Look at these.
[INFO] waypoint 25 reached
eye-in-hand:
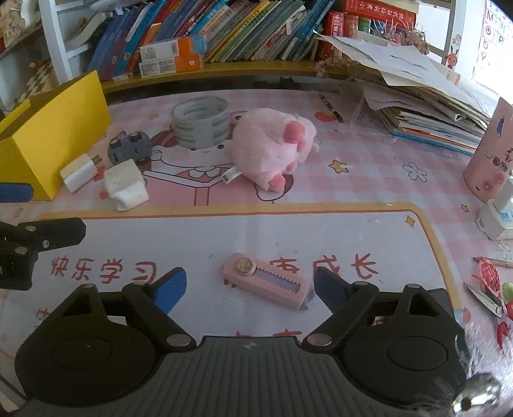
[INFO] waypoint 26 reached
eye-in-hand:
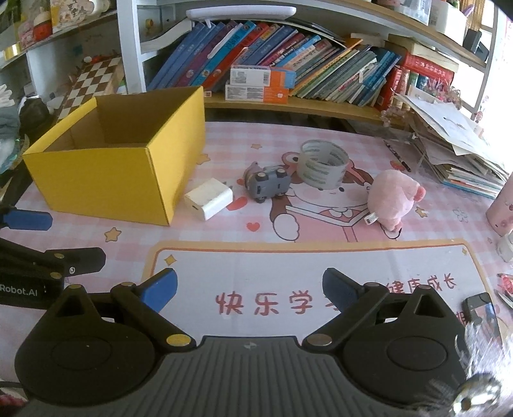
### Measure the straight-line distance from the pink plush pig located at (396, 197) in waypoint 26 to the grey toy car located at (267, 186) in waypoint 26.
around 0.177 metres

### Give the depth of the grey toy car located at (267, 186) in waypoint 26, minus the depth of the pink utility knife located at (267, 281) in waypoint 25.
0.148 metres

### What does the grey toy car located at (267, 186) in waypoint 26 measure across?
around 0.066 metres

